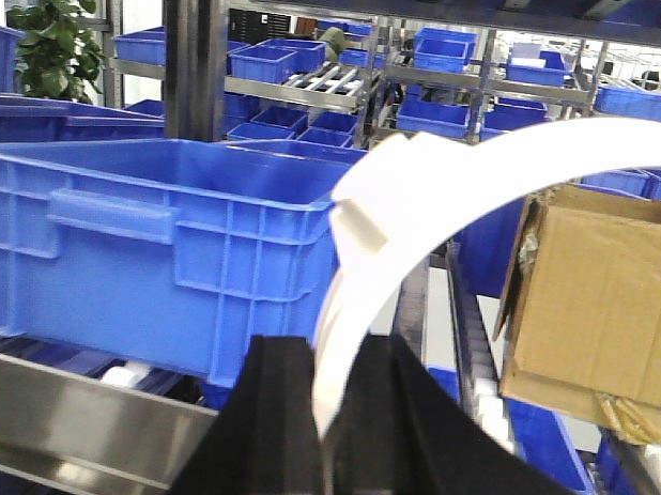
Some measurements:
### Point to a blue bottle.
no blue bottle in this image

### From the camera, how far is the point at x=596, y=302 in mm?
447 mm

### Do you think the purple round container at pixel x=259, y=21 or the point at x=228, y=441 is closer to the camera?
no purple round container in this image

### Give me the direct distance from the point at x=213, y=113 to the blue tub at pixel x=166, y=247. I need it in mm.
528 mm

### Estimate the distance between the camera and the point at x=57, y=482. I need it in mm.
419 mm

### Could you work out the distance between the cardboard box at pixel x=594, y=300 and the point at x=472, y=14 in mm?
657 mm

